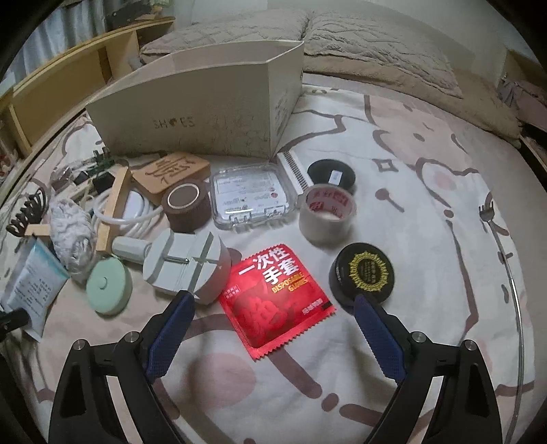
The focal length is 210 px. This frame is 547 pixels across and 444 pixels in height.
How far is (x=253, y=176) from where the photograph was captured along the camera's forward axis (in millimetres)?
172

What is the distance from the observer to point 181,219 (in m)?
0.135

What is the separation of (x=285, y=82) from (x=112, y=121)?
220 millimetres

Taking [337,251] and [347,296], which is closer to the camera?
[347,296]

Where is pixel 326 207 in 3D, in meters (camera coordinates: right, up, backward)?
(0.038, 0.022, -0.153)

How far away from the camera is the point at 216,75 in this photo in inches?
5.03

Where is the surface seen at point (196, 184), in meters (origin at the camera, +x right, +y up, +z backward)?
(-0.057, 0.039, -0.145)

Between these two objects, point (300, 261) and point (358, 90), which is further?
point (358, 90)

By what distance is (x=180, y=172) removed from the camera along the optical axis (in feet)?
0.535

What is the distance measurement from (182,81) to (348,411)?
0.266 metres

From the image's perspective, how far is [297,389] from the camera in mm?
91

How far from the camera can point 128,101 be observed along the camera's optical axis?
157 millimetres

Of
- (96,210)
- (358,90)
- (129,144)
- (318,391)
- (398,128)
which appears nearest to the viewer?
(318,391)

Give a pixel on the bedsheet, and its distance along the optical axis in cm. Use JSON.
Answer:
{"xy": [427, 212], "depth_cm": 15.8}

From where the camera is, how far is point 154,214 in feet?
0.469

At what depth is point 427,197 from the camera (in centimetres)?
16.7

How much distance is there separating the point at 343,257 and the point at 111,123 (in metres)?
0.308

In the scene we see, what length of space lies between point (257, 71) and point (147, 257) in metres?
0.151
